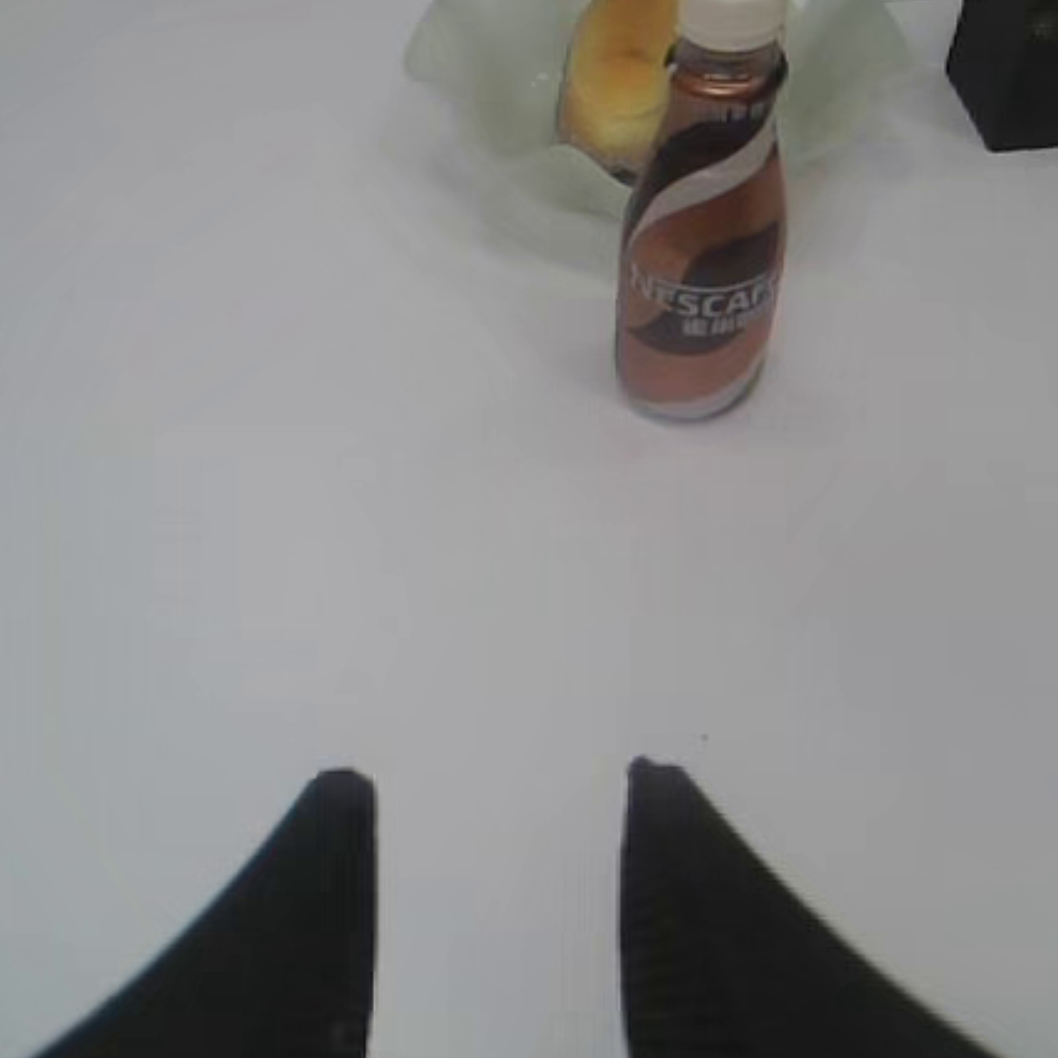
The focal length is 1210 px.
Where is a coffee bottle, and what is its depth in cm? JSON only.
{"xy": [703, 228], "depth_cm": 40.4}
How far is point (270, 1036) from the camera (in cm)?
7.4
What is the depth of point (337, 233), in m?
0.556
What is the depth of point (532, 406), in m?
0.482
